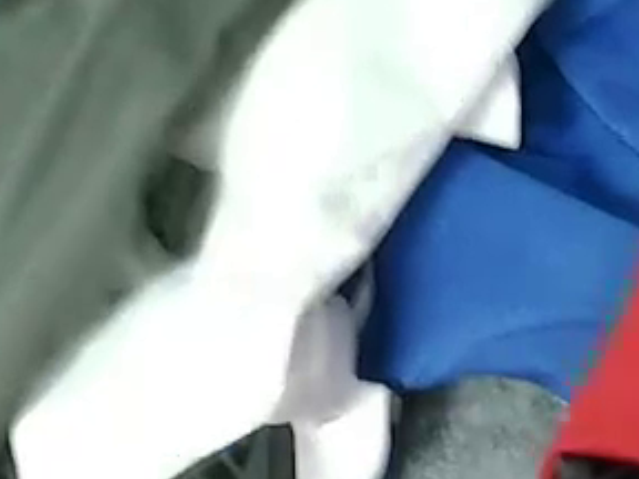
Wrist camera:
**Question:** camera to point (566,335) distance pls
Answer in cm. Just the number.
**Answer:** 24.9

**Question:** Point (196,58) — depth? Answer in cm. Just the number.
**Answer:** 27.5

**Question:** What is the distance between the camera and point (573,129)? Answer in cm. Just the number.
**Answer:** 27.8

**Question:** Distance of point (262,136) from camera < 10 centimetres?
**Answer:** no

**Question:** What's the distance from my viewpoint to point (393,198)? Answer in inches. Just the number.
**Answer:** 9.5

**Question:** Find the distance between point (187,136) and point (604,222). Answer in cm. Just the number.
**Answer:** 10.9

